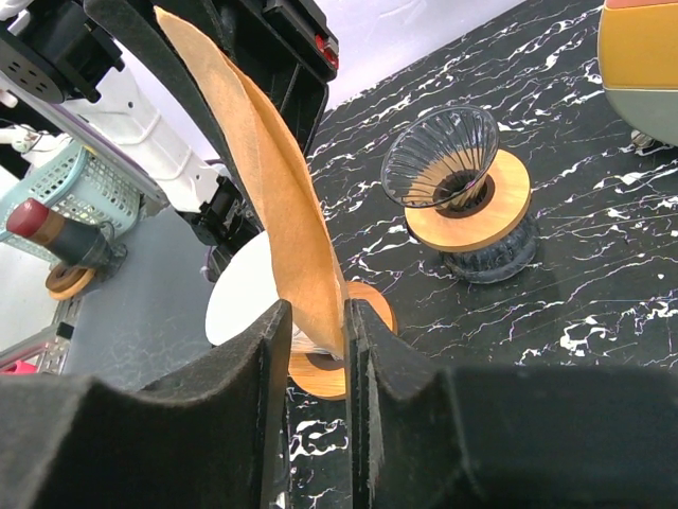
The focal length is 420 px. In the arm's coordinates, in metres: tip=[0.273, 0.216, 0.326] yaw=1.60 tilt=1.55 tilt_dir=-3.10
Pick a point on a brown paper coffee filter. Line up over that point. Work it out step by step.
Brown paper coffee filter: pixel (269, 159)
Going straight down, the gripper lands at: (317, 305)
Gap right in the picture ≈ 0.007 m, after correcting for the viewing angle (in raw pixels, the point is left of the landing spot)
Gap up in the picture ≈ 0.029 m
Picture right, in the arm's axes = (cos(yaw), sin(yaw)) = (cos(1.60), sin(1.60)) = (-0.029, 1.000)
Picture up, in the arm's axes = (-sin(yaw), cos(yaw)) = (-1.000, -0.029)
Move = gap right × picture right + gap up × picture up = 0.007 × (-0.029, 1.000) + 0.029 × (-1.000, -0.029) = (-0.029, 0.006) m
New position = tip + move = (0.273, 0.216) + (-0.029, 0.006) = (0.244, 0.222) m
Length of the move = √((-0.029)² + 0.006²) = 0.030 m
Lined up before moving (within 0.02 m)? 0.030 ≥ 0.02, so no
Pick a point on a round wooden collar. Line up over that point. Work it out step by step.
Round wooden collar: pixel (471, 232)
Going straight down, the gripper lands at: (317, 305)
Gap right in the picture ≈ 0.048 m
Gap up in the picture ≈ 0.170 m
Picture right, in the arm's axes = (cos(yaw), sin(yaw)) = (cos(1.60), sin(1.60)) = (-0.029, 1.000)
Picture up, in the arm's axes = (-sin(yaw), cos(yaw)) = (-1.000, -0.029)
Move = gap right × picture right + gap up × picture up = 0.048 × (-0.029, 1.000) + 0.170 × (-1.000, -0.029) = (-0.171, 0.043) m
New position = tip + move = (0.273, 0.216) + (-0.171, 0.043) = (0.102, 0.259) m
Length of the move = √((-0.171)² + 0.043²) = 0.176 m
Lined up before moving (within 0.02 m)? 0.176 ≥ 0.02, so no
